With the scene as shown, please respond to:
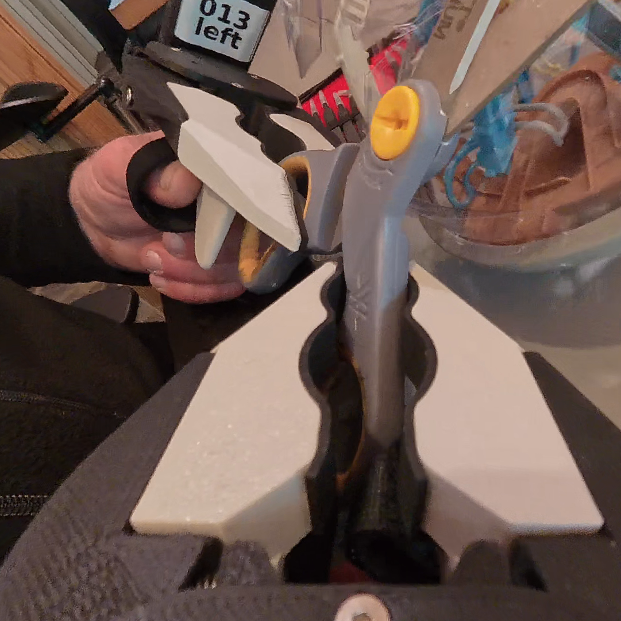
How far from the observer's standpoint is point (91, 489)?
0.237 ft

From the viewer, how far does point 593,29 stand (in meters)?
0.109

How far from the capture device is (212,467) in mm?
73

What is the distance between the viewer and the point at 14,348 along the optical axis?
23.7 centimetres

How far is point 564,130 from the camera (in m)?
0.126

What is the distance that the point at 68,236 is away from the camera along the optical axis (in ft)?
1.005

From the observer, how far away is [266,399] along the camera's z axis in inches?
3.32

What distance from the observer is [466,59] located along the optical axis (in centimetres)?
9.8

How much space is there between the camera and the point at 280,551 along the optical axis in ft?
0.245
